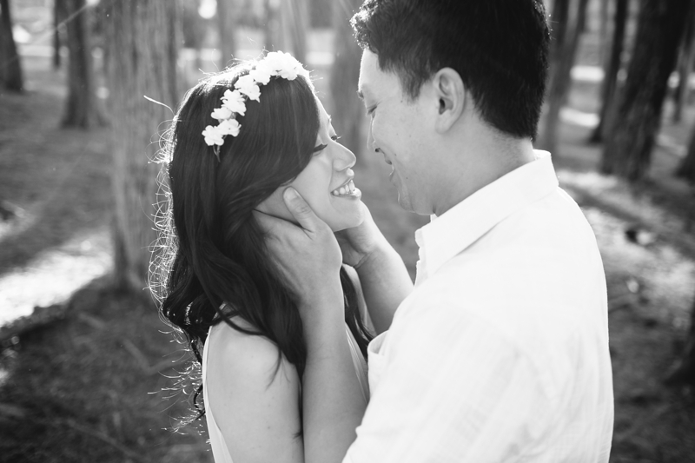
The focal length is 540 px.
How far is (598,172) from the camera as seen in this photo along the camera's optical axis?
10859 mm

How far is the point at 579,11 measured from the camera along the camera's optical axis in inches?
532

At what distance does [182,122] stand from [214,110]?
19cm

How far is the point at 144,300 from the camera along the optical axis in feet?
16.5

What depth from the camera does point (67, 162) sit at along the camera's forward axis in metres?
9.48

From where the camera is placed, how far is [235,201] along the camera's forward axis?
79.5 inches

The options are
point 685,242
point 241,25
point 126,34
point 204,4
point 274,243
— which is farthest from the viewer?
point 241,25

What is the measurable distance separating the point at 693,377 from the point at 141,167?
15.7 ft

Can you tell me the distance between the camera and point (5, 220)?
6.88m

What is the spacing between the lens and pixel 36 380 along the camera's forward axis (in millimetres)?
4066

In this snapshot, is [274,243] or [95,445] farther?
[95,445]

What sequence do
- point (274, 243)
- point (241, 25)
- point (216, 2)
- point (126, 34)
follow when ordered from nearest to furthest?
1. point (274, 243)
2. point (126, 34)
3. point (216, 2)
4. point (241, 25)

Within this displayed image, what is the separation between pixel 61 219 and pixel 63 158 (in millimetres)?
3009

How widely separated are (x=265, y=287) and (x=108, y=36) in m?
3.46

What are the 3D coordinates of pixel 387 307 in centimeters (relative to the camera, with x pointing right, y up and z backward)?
(18, -35, -249)

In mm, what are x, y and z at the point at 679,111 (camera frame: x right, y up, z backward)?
(11276, 4068, -18234)

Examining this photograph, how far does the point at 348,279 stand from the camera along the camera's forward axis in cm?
250

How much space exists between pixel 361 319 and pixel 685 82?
1902cm

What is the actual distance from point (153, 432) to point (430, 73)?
3.26 metres

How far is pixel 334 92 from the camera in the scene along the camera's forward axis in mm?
10430

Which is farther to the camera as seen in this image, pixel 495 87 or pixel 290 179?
pixel 290 179

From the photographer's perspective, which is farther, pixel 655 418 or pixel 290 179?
pixel 655 418

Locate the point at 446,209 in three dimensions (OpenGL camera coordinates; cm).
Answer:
(33, 7, -179)
